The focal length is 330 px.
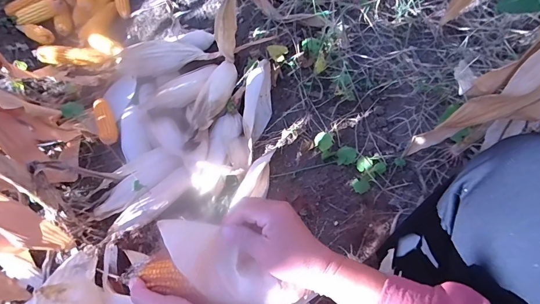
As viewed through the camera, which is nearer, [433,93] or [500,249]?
[500,249]

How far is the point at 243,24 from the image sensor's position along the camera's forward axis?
929 mm

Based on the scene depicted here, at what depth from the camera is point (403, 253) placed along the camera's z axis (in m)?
0.588

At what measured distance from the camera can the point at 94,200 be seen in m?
0.747

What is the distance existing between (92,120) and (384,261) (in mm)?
764

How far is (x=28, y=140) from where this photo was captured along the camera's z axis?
1.935 feet

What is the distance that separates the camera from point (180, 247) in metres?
0.342

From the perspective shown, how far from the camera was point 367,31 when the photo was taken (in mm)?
860

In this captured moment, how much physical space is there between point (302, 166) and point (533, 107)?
44.7 cm

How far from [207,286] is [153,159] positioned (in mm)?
519

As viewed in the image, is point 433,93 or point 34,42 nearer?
point 433,93

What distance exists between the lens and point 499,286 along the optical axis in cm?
33.9

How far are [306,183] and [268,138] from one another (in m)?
0.149

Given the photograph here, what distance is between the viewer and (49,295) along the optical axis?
1.566 feet

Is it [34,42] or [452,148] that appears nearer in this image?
[452,148]

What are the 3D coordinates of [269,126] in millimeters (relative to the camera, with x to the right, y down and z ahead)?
(-1, -65, 826)

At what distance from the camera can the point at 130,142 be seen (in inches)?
32.79

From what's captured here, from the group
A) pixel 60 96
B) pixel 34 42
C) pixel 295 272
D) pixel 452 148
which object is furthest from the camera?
pixel 34 42

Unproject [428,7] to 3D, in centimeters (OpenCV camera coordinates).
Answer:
(45.0, -41.2, 93.9)

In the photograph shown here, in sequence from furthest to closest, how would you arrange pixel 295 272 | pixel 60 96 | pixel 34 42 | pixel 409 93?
1. pixel 34 42
2. pixel 60 96
3. pixel 409 93
4. pixel 295 272

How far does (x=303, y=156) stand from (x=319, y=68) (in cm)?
21.2

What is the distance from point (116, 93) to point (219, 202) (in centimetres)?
42.8

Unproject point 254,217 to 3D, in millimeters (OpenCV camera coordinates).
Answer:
(-16, 68, 344)
